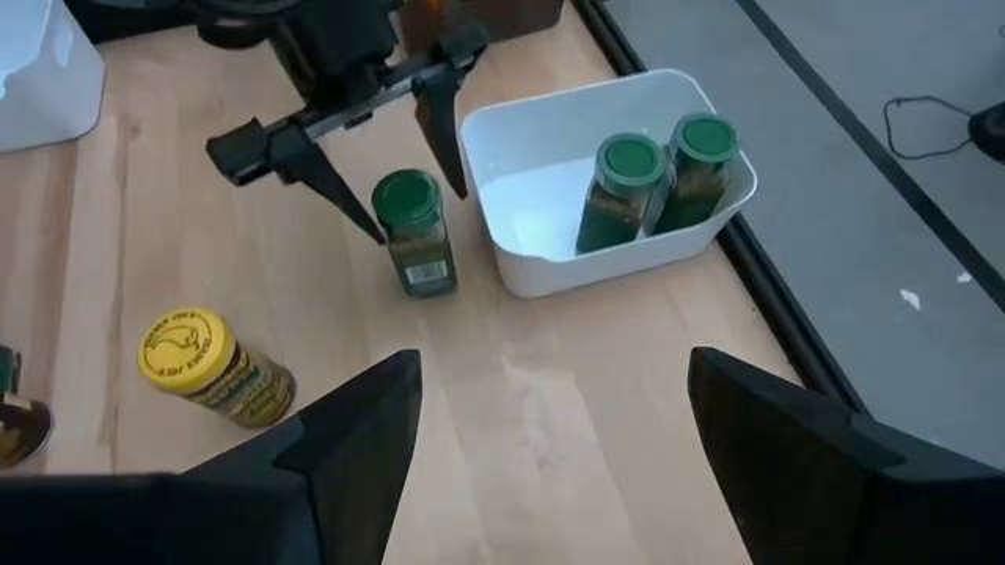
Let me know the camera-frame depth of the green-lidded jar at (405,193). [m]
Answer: roughly 0.325 metres
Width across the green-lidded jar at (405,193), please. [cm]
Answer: roughly 3.7 centimetres
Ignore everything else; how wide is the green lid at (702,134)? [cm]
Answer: roughly 4.0 centimetres
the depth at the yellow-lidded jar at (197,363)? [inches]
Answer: roughly 10.8 inches
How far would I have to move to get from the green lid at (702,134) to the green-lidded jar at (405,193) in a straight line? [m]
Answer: roughly 0.201 metres
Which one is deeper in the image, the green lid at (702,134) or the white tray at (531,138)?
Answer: the white tray
